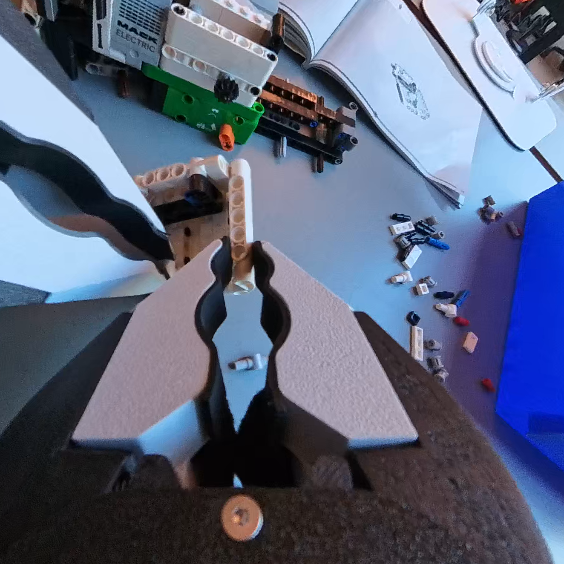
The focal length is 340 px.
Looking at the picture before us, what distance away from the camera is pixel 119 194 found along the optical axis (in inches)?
4.55

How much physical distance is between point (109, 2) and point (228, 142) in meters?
0.09

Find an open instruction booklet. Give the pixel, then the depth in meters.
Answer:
[369, 58], 0.317 meters

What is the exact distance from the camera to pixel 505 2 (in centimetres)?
284.8

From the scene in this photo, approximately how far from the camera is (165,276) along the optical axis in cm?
14.3

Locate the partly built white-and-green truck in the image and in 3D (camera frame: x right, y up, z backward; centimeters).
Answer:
[148, 18], at (-6.5, 12.6, -15.8)

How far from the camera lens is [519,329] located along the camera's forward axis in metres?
0.31

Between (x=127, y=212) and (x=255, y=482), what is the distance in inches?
5.34

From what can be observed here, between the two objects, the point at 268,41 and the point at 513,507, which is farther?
the point at 268,41

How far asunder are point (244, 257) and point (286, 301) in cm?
4.4

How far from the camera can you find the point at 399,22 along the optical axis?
0.36 meters

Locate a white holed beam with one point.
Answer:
(238, 208)

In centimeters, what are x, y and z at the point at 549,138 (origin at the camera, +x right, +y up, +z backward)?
(35.5, 19.3, -50.5)

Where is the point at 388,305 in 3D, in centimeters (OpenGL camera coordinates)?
(7.4, -1.7, -25.7)

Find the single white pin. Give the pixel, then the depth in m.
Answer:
(246, 363), 0.181 m

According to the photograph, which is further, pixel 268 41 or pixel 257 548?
pixel 268 41

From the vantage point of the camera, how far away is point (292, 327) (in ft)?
0.30

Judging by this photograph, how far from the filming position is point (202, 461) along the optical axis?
0.522 feet

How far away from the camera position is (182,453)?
0.07m

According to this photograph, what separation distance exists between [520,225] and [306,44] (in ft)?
0.94
